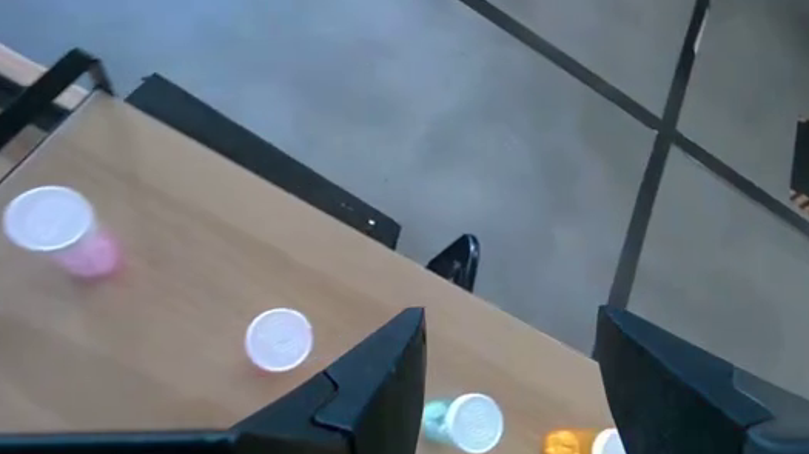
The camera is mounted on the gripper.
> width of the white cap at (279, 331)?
26 mm
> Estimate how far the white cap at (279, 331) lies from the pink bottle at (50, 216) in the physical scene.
97 mm
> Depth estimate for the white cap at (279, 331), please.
210 mm
